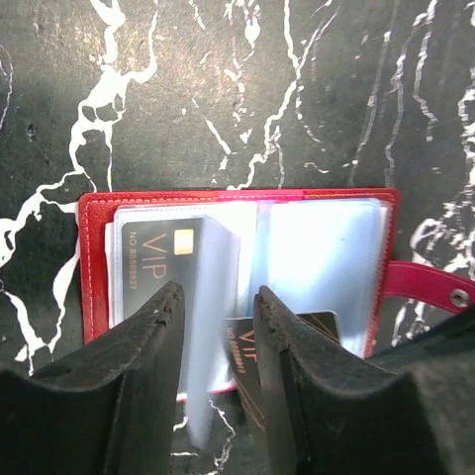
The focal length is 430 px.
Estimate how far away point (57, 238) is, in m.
0.171
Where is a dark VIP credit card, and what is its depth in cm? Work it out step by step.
Pixel: (159, 242)
Endpoints: (122, 269), (196, 266)
Apparent span = √((196 - 122)² + (269 - 266)²) = 74 px
Real span ≈ 3.2 cm
Distance from the camera = focal length × real span / apparent span = 430 × 3.2 / 74 = 18.6 cm
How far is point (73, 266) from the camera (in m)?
0.176
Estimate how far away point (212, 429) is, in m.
0.229
